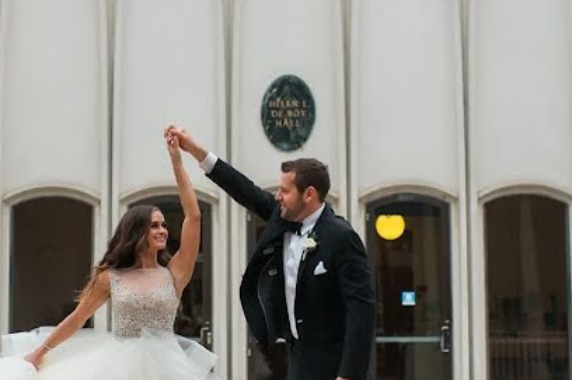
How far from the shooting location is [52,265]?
1631 centimetres

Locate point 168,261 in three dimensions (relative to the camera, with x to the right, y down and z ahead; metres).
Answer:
(-0.59, 0.36, 6.15)

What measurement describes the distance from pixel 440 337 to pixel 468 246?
127 centimetres

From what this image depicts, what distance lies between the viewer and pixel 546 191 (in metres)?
16.4

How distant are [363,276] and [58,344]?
153 centimetres

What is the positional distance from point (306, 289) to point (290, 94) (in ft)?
35.0

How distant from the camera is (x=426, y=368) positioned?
16380 mm

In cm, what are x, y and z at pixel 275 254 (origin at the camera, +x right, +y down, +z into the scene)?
(-5, 32, 603)

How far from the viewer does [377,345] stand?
1650 cm

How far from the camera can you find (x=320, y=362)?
227 inches

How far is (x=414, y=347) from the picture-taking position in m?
16.4

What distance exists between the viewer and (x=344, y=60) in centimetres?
1639

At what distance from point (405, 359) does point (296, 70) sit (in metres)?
4.15

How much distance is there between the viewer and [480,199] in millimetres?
16368

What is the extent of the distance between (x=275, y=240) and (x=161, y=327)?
701mm

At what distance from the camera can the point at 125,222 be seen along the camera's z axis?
19.7 ft

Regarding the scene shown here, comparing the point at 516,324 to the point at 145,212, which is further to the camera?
the point at 516,324

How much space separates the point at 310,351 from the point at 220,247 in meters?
10.5

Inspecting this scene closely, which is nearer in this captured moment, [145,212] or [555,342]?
[145,212]

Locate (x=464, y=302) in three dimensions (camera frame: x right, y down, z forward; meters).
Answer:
(2.35, 1.48, 16.19)
